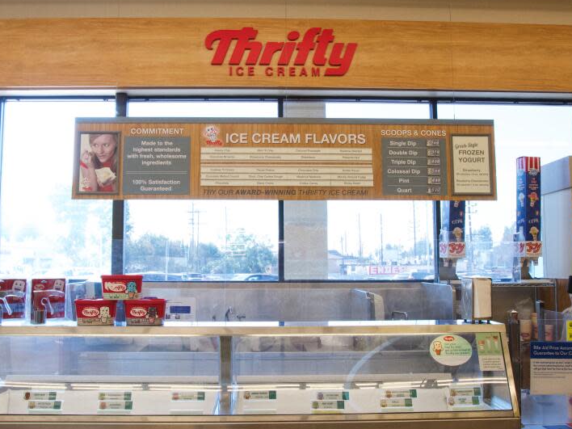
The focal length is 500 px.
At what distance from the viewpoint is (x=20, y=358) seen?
7.41ft

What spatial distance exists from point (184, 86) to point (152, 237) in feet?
4.30

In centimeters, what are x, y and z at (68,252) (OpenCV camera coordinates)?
(-196, 34, 445)

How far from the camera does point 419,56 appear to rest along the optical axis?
165 inches

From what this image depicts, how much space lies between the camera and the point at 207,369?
7.38 ft

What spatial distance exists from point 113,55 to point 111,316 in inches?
103

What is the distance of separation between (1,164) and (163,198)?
8.11 ft

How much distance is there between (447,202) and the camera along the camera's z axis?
444 centimetres

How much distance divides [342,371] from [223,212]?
4.40 ft

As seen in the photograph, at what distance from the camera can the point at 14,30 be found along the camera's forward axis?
13.2ft

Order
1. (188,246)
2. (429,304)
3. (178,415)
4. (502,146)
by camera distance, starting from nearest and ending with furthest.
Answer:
(178,415), (188,246), (429,304), (502,146)

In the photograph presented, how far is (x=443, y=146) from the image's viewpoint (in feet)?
10.1

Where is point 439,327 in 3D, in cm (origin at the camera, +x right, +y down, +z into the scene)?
(70, 52, 229)

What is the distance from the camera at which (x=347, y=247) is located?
424 centimetres

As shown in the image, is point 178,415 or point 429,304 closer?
point 178,415

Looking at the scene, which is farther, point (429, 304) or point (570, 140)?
point (570, 140)

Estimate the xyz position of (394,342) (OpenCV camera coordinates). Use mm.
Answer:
(491, 577, 2267)

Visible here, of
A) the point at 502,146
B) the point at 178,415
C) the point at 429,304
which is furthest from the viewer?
the point at 502,146

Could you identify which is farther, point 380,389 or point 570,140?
point 570,140

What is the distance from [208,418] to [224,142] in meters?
1.57

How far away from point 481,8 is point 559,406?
336 cm

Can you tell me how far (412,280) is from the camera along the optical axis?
176 inches

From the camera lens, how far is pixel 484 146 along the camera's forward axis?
3.11 m
